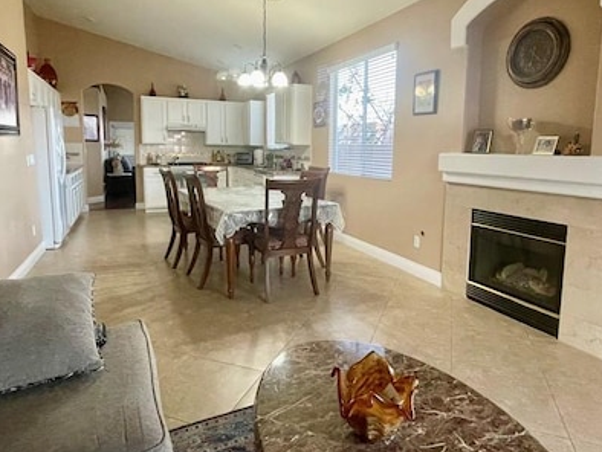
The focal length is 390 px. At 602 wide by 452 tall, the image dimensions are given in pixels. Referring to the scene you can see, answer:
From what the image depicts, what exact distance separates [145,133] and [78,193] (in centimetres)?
153

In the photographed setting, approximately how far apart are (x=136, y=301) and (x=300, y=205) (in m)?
1.52

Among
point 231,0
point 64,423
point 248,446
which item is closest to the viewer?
point 64,423

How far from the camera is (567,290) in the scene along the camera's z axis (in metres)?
2.55

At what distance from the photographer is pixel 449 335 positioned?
2.70 metres

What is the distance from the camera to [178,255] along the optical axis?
4087 mm

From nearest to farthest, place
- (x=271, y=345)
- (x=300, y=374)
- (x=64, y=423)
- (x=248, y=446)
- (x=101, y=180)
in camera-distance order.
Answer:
(x=64, y=423) → (x=300, y=374) → (x=248, y=446) → (x=271, y=345) → (x=101, y=180)

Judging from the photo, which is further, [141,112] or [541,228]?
[141,112]

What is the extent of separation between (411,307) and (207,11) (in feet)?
13.9

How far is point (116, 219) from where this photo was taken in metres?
6.73

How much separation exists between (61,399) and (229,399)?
917 millimetres

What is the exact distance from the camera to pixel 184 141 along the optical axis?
775 centimetres

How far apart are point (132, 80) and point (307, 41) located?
3.82 metres

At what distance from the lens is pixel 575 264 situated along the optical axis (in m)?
2.49

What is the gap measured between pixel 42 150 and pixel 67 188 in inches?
41.5

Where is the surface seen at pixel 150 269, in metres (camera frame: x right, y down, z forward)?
(-1.51, 0.41, 4.02)

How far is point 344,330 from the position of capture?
2.76m

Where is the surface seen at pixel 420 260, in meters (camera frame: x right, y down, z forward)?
(1.20, 0.32, 3.84)

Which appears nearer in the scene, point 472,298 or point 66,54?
point 472,298

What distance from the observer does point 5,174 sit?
132 inches

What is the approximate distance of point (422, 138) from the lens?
3.69 metres

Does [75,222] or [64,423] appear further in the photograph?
[75,222]

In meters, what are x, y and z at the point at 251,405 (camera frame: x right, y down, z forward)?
(-0.24, 0.87, 2.01)
